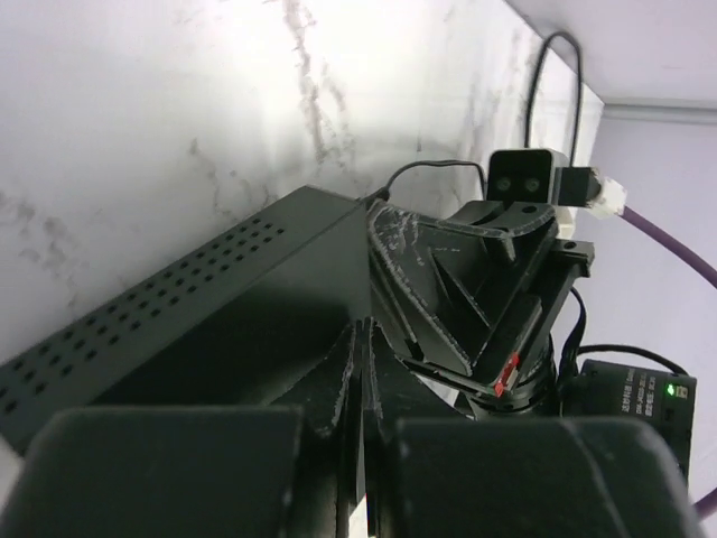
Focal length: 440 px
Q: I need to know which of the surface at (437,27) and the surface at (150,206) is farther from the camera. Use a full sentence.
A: Between the surface at (437,27) and the surface at (150,206), the object deeper in the scene is the surface at (437,27).
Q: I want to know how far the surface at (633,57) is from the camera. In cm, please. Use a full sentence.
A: In this image, the depth of the surface at (633,57) is roughly 41.1 cm.
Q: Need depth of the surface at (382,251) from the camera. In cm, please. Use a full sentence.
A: The camera sees the surface at (382,251) at a depth of 15.0 cm.
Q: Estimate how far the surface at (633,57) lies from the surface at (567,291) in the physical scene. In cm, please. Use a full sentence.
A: distance from the surface at (567,291) to the surface at (633,57) is roughly 32.9 cm
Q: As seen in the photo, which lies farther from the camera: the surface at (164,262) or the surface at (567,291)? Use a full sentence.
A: Of the surface at (164,262) and the surface at (567,291), the one sitting further away is the surface at (567,291).
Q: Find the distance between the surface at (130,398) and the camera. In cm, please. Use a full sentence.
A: Measured from the camera, the surface at (130,398) is 8.9 cm away.
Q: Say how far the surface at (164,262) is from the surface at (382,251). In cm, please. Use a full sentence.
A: The straight-line distance between the surface at (164,262) and the surface at (382,251) is 6.9 cm.
